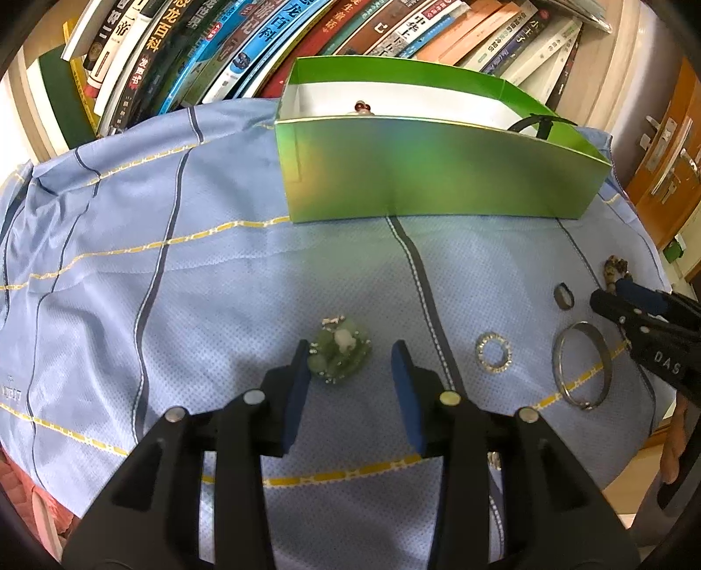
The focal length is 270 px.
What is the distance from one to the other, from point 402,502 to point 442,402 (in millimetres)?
67

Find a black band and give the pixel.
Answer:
[541,120]

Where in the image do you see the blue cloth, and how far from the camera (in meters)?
[197, 272], 0.152 meters

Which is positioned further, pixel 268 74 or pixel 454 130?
pixel 268 74

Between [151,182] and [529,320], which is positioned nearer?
[529,320]

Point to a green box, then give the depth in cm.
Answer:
[438, 171], 14.8 cm

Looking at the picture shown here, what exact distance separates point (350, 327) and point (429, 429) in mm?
71

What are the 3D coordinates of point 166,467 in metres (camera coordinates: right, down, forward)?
(-0.044, 0.045, 0.041)

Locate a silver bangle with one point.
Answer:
(581, 366)

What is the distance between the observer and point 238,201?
18.8cm

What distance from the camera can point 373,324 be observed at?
0.451ft

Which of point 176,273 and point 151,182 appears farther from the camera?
point 151,182

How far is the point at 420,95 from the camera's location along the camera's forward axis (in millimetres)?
272

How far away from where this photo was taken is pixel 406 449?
0.342ft

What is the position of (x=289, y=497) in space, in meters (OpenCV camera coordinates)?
(-0.027, 0.098, 0.089)

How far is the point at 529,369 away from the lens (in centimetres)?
12.4

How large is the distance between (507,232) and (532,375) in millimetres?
109

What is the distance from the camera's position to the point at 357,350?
12.4 centimetres

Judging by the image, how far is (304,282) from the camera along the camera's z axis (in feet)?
0.492

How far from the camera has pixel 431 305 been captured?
5.69 inches

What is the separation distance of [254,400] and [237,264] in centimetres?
10.5
